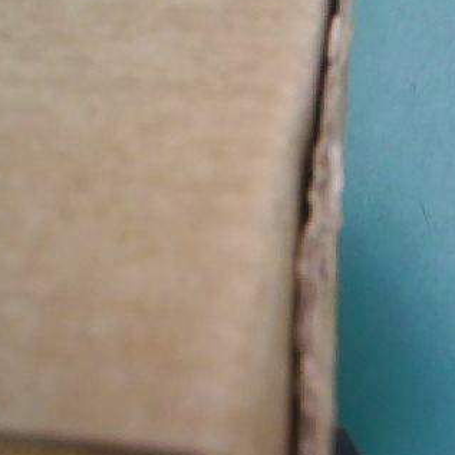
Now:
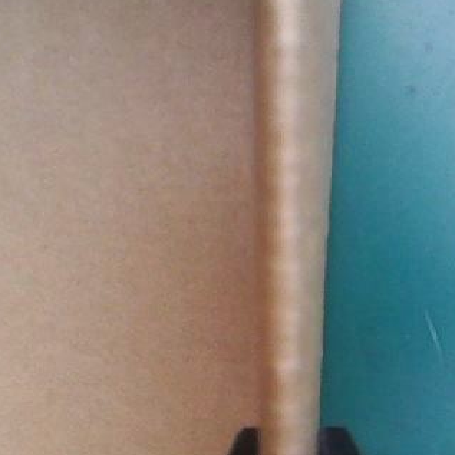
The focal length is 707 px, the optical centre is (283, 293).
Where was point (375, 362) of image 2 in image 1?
[394, 229]
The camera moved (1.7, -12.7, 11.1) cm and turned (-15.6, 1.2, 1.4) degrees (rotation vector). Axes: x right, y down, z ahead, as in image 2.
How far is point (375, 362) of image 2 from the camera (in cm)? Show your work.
In image 1: (394, 229)
Lens distortion: small
Without the rotation = (394, 229) rotated by (15.6, -1.2, -1.4) degrees = (381, 23)
Parallax in y = 23 - 362 = -339 px
Pixels from centre = 23 - 293 = -270 px
Depth = (focal length * move down - pixels from centre * move ahead) / parallax = (707 * (-12.7) - (-270) * 11.1) / (-339) = (-8978.9 - (-2997)) / (-339) = -5981.9 / (-339) = 17.6 cm
